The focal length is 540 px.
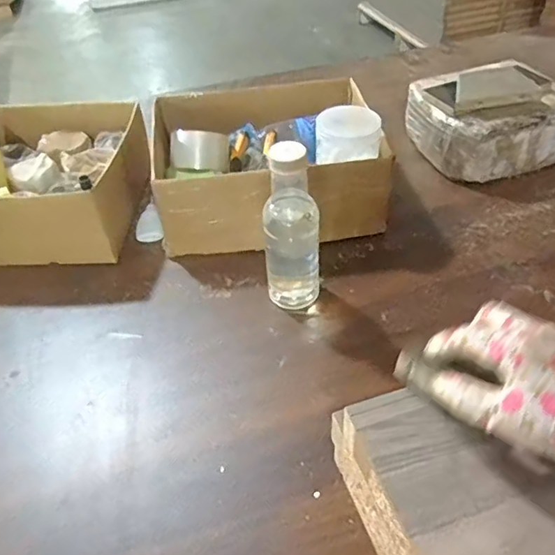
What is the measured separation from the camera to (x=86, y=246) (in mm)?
702

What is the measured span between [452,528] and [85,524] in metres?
0.318

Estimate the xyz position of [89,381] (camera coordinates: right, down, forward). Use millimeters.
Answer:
(-208, 115, 598)

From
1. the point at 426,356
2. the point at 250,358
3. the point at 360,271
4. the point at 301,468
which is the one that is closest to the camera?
the point at 426,356

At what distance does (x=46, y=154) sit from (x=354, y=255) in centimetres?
46.1

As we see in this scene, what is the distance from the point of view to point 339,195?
698 mm

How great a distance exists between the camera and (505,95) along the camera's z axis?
766 millimetres

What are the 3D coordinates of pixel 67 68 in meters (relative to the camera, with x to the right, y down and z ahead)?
(-0.969, -0.965, 2.427)

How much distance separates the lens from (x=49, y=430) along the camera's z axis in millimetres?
555

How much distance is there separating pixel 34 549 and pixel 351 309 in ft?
1.322

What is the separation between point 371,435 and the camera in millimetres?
410

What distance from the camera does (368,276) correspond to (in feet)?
2.279

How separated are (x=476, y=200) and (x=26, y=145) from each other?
700mm

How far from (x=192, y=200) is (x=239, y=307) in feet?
0.497

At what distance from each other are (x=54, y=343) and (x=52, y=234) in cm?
14.1

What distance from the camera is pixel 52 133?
2.659 feet

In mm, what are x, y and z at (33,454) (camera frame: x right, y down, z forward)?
(-240, 174, 535)

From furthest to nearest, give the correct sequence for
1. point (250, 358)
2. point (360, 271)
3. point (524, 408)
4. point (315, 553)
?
point (360, 271) > point (250, 358) > point (315, 553) > point (524, 408)

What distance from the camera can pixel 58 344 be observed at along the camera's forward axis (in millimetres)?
635

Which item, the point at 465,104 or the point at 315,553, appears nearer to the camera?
the point at 315,553

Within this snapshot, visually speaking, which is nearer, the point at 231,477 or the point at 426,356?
the point at 426,356

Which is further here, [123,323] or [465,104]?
[465,104]

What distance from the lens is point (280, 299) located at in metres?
0.655
